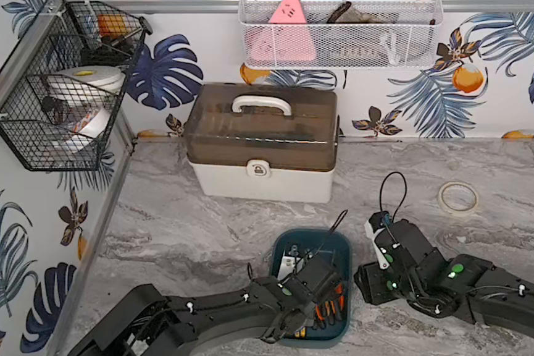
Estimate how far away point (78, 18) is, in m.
0.961
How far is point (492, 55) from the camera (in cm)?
106.8
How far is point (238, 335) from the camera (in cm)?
58.6
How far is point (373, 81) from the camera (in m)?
1.135
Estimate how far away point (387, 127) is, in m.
1.238
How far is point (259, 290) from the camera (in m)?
0.642
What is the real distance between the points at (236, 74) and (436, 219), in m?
0.586
